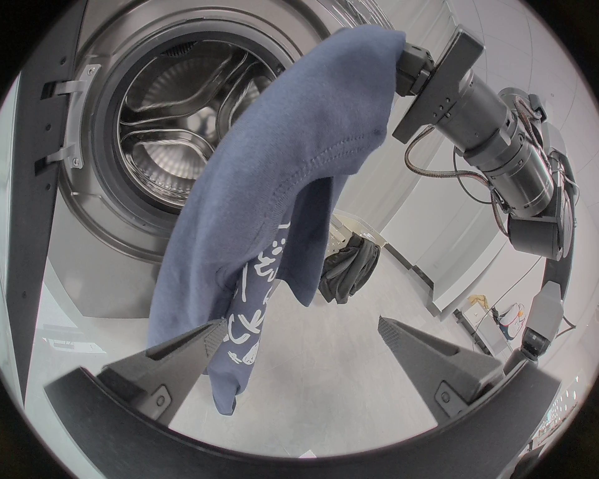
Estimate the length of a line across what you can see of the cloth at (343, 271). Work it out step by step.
Physical size ≈ 31.2 cm
Edge pixels: (322, 294), (373, 242)
Size in the image = sqrt((373 - 322)^2 + (294 - 242)^2) = 73 px
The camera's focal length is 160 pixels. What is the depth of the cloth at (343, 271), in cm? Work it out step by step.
Distance = focal length * physical size / size in the image = 160 * 31.2 / 73 = 68.4 cm
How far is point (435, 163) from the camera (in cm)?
165.5
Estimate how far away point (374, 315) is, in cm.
87.6
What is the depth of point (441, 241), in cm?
174.0
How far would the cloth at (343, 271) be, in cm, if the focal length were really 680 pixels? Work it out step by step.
Distance = focal length * physical size / size in the image = 680 * 31.2 / 73 = 290.6 cm
